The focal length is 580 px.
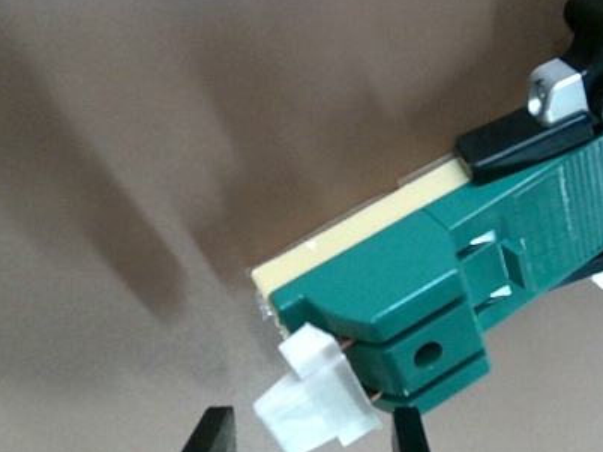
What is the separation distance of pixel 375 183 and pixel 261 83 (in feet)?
0.158

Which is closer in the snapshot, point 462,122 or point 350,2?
point 350,2

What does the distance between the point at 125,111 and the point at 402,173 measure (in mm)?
84

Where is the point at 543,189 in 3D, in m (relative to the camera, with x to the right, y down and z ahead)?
(0.071, -0.011, 0.165)

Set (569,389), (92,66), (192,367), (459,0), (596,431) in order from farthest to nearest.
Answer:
(596,431) → (569,389) → (192,367) → (459,0) → (92,66)

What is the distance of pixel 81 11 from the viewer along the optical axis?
13.8 cm

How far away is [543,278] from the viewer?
7.02 inches

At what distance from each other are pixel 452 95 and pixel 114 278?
11.4 centimetres

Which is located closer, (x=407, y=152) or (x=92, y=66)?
(x=92, y=66)

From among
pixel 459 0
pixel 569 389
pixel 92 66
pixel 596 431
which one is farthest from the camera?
pixel 596 431

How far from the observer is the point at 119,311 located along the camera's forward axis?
17.1 centimetres

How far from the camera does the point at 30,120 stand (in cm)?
14.4

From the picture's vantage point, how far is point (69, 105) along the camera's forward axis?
14.6cm

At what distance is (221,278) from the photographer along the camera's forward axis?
0.177 m

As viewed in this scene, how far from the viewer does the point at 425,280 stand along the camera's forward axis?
14.7 cm

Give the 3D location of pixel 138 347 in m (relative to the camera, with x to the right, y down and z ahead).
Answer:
(-0.048, 0.036, 0.177)

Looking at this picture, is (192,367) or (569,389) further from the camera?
(569,389)

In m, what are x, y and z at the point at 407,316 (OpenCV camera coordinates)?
(0.027, 0.023, 0.145)

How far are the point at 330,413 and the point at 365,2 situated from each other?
111mm

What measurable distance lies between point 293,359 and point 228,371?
0.053 m

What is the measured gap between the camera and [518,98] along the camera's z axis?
0.185 metres

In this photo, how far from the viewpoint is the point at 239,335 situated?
0.187 meters

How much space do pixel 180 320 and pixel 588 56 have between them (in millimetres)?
140
